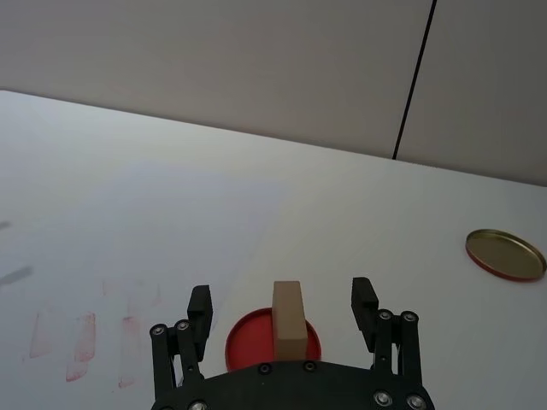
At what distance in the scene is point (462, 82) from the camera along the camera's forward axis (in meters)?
0.404

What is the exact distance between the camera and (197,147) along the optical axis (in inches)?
18.99

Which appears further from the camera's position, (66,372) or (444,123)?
(444,123)

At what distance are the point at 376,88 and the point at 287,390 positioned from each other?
41.9cm

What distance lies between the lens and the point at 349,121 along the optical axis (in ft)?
1.559

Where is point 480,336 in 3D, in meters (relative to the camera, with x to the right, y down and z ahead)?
(0.163, 0.103, 0.260)

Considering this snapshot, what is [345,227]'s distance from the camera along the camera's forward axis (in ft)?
1.183

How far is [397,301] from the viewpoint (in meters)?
0.284

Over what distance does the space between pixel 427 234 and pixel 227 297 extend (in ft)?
0.728

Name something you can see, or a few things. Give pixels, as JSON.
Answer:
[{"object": "stamp", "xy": [288, 319]}]

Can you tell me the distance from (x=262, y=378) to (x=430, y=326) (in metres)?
0.210

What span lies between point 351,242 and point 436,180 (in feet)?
0.597

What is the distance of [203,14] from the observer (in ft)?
1.472

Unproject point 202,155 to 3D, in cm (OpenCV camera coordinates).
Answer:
(-9.6, -6.8, 46.4)

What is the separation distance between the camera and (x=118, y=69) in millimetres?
536

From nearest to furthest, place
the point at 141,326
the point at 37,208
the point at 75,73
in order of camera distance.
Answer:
the point at 141,326
the point at 37,208
the point at 75,73

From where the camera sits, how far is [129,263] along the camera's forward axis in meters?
0.300

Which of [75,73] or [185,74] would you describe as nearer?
[185,74]
